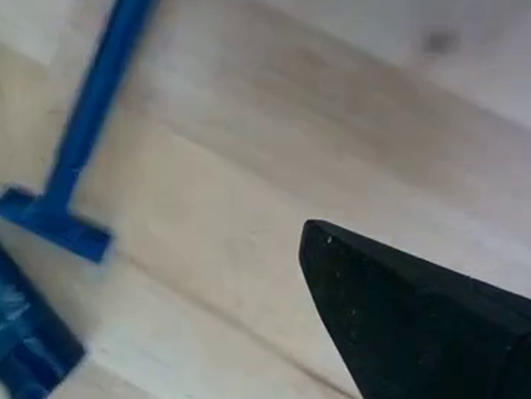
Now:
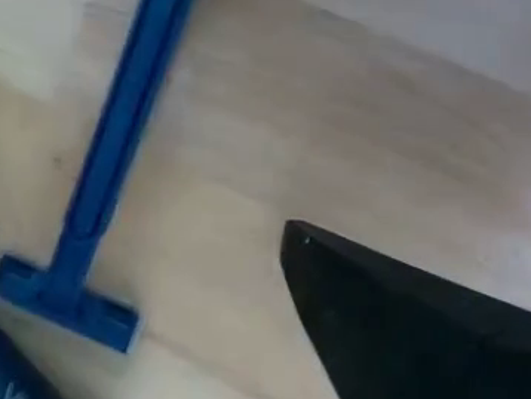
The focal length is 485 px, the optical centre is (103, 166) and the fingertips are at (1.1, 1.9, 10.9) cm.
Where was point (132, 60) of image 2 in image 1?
[110, 33]
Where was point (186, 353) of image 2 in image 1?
[150, 270]
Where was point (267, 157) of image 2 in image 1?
[216, 115]
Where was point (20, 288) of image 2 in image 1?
[19, 213]
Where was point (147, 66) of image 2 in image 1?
[121, 38]
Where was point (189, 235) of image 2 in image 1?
[153, 173]
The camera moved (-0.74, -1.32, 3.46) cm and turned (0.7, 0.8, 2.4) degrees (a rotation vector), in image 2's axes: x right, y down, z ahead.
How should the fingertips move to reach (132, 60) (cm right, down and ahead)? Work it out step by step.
Match in image 1: (110, 33)
Lens distortion: small
Without the rotation = (110, 33) rotated by (-0.7, -0.8, -2.4) degrees = (98, 39)
Parallax in x = 98 − 132 = -34 px
Pixels from centre = 98 − 103 = -5 px
Depth = (focal length × move right − pixels from centre × move ahead) / parallax = (485 × (-0.74) − (-5) × 3.46) / (-34) = (-358.9 − (-17.3)) / (-34) = -341.6 / (-34) = 10.0 cm
Right of the camera = (x − centre x) × depth / focal length = (132 − 103) × 10.0 / 485 = 0.6 cm
Down from the camera = (y − centre y) × depth / focal length = (60 − 166) × 10.0 / 485 = -2.2 cm
Offset = (right, down, depth) − fingertips = (0.6, -2.2, 10.0) − (1.1, 1.9, 10.9) = (-0.5, -4.1, -0.9) cm
Between the fingers? no
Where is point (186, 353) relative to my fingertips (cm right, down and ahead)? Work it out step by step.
Match in image 1: (150, 270)
Lens distortion: small
Without the rotation = (150, 270) rotated by (-0.7, -0.8, -2.4) degrees = (148, 274)
Parallax in y = 274 − 353 = -79 px
Pixels from centre = 274 − 166 = 108 px
Depth = (focal length × move down − pixels from centre × move ahead) / parallax = (485 × (-1.32) − 108 × 3.46) / (-79) = (-640.2 − 373.68) / (-79) = -1013.88 / (-79) = 12.8 cm
Right of the camera = (x − centre x) × depth / focal length = (186 − 103) × 12.8 / 485 = 2.2 cm
Down from the camera = (y − centre y) × depth / focal length = (353 − 166) × 12.8 / 485 = 4.9 cm
Offset = (right, down, depth) − fingertips = (2.2, 4.9, 12.8) − (1.1, 1.9, 10.9) = (1.1, 3.0, 1.9) cm
Between the fingers? no
